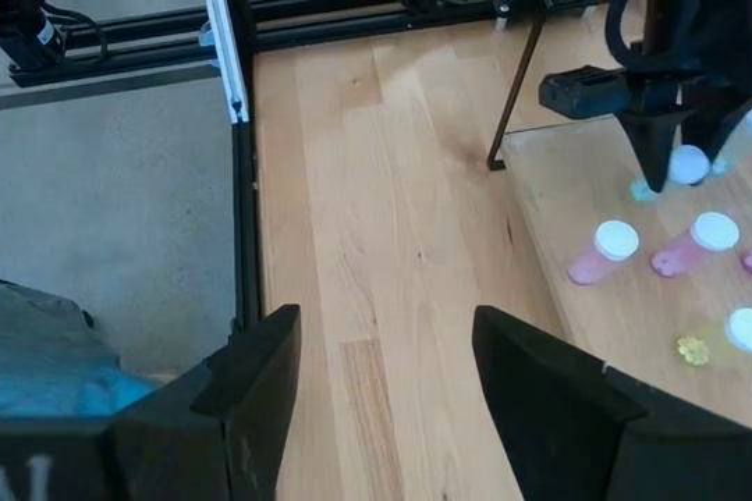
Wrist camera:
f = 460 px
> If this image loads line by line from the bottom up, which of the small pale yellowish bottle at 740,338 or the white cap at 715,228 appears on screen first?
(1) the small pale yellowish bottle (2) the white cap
1
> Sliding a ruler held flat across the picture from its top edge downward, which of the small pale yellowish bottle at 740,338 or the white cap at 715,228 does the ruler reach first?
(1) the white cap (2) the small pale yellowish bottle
1
